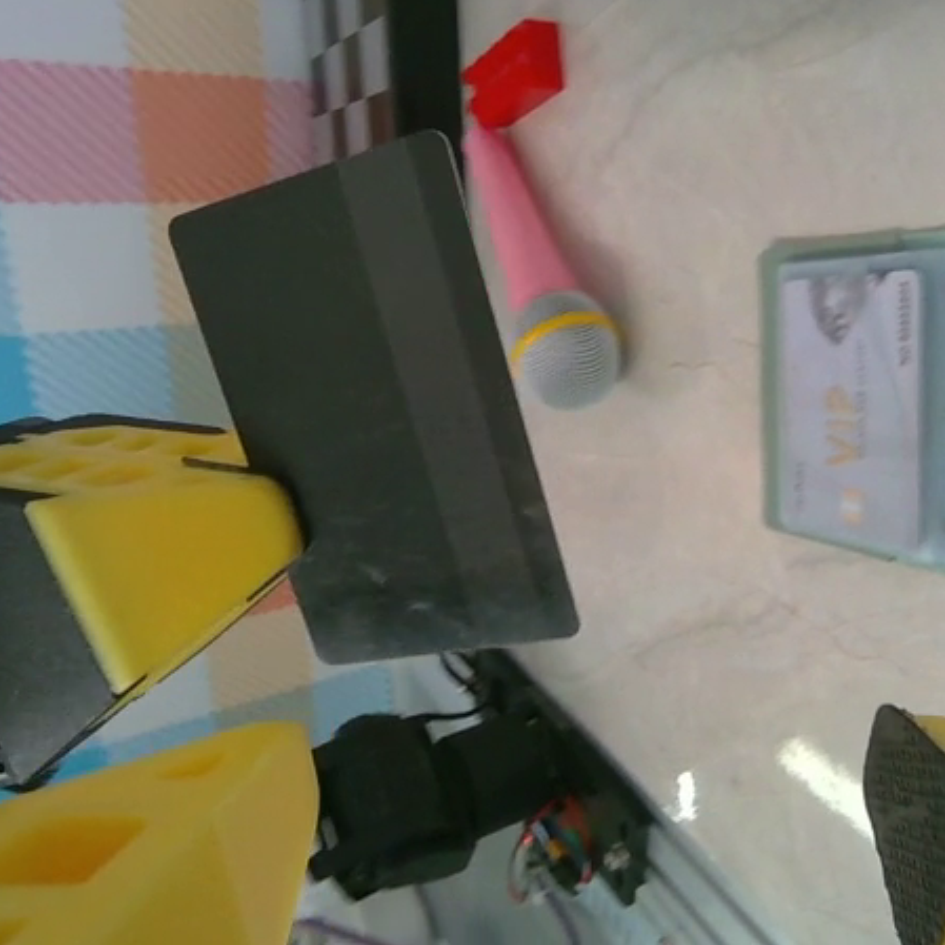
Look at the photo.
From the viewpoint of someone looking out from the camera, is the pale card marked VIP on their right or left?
right
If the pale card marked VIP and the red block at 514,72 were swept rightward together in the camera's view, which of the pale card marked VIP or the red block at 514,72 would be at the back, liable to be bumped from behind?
the red block
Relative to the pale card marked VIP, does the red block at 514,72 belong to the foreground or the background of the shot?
the background
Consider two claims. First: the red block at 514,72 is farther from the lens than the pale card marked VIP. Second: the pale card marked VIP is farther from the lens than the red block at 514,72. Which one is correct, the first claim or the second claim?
the first claim
